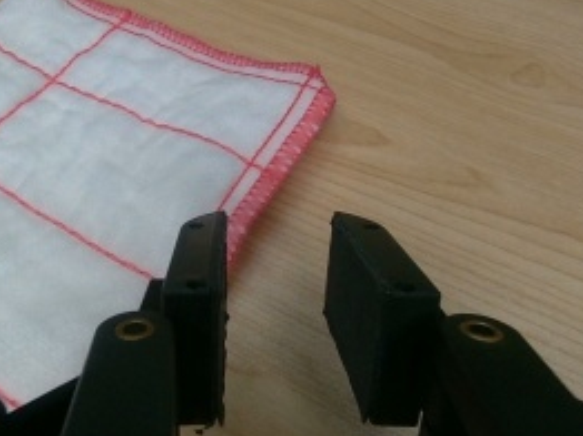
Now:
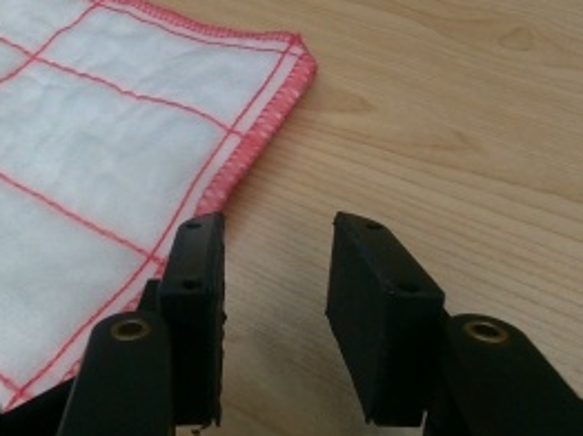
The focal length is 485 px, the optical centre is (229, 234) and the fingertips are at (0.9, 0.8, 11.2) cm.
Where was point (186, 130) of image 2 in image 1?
[206, 162]
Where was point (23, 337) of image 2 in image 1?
[46, 370]
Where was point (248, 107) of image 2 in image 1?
[267, 140]
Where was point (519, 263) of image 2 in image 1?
[530, 303]
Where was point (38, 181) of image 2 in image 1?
[60, 209]
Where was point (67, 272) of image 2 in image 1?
[90, 304]
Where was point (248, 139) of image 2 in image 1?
[267, 172]
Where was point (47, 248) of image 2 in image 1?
[69, 279]
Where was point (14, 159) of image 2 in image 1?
[35, 186]
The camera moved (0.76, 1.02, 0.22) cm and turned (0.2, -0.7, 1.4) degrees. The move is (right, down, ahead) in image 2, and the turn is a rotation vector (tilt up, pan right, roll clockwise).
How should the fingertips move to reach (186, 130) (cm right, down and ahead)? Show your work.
In image 1: (206, 162)
Lens distortion: small
Corrected for the turn = (206, 162) rotated by (-0.2, 0.7, -1.4) degrees = (210, 164)
Parallax in y = 164 − 130 = 34 px
Pixels from centre = 164 − 234 = -70 px
Depth = (focal length × move down − pixels from centre × move ahead) / parallax = (485 × 1.02 − (-70) × 0.22) / 34 = (494.7 − (-15.4)) / 34 = 510.1 / 34 = 15.0 cm
Right of the camera = (x − centre x) × depth / focal length = (186 − 229) × 15.0 / 485 = -1.3 cm
Down from the camera = (y − centre y) × depth / focal length = (130 − 234) × 15.0 / 485 = -3.2 cm
Offset = (right, down, depth) − fingertips = (-1.3, -3.2, 15.0) − (0.9, 0.8, 11.2) = (-2.2, -4.0, 3.8) cm
Between the fingers? no
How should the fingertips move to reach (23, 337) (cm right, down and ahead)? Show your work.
In image 1: (46, 370)
Lens distortion: small
Corrected for the turn = (46, 370) rotated by (-0.2, 0.7, -1.4) degrees = (56, 376)
Parallax in y = 376 − 337 = 39 px
Pixels from centre = 376 − 234 = 142 px
Depth = (focal length × move down − pixels from centre × move ahead) / parallax = (485 × 1.02 − 142 × 0.22) / 39 = (494.7 − 31.24) / 39 = 463.46 / 39 = 11.9 cm
Right of the camera = (x − centre x) × depth / focal length = (23 − 229) × 11.9 / 485 = -5.1 cm
Down from the camera = (y − centre y) × depth / focal length = (337 − 234) × 11.9 / 485 = 2.5 cm
Offset = (right, down, depth) − fingertips = (-5.1, 2.5, 11.9) − (0.9, 0.8, 11.2) = (-6.0, 1.7, 0.7) cm
Between the fingers? no
